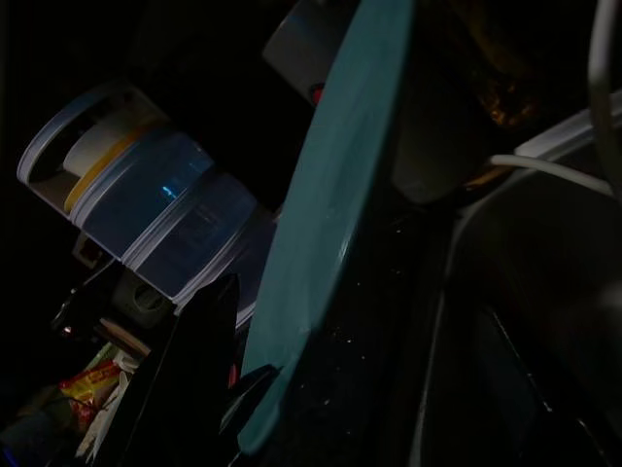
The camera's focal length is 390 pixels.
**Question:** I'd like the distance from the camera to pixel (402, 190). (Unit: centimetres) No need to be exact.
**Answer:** Around 45 cm.

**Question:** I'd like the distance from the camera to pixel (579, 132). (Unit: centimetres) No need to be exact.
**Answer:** Around 36 cm.

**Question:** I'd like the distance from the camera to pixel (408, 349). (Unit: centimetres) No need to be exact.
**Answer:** Around 32 cm.

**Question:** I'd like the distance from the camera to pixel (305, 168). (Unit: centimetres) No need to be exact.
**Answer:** Around 25 cm.

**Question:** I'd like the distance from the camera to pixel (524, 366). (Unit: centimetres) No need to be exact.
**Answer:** Around 8 cm.

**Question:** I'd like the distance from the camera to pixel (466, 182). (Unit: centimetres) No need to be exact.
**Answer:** Around 42 cm.

